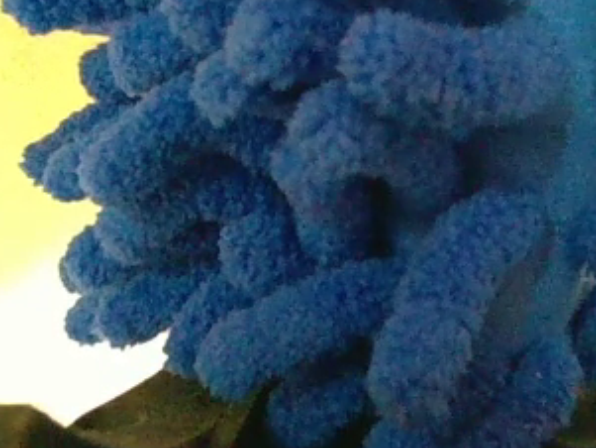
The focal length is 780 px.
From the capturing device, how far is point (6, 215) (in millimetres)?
300

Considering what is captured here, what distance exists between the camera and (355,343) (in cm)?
8.4

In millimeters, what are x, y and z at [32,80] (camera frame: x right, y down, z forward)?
(-92, -50, 280)

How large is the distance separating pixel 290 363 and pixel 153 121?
0.03 meters

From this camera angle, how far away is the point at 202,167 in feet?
0.30

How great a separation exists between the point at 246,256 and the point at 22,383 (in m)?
0.26

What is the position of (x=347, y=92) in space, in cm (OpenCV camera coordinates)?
(0.5, -1.3, 7.4)

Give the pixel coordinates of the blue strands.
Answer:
(444, 82)

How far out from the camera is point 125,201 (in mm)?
92

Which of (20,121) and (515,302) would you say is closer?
(515,302)

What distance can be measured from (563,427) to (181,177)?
5.0 centimetres

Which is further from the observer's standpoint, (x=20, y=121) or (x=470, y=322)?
(x=20, y=121)

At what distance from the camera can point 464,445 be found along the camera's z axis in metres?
0.07

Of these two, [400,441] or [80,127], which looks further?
[80,127]

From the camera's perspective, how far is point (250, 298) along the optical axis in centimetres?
9.0

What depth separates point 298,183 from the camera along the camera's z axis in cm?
7.9

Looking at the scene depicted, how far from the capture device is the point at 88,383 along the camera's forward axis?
312 millimetres
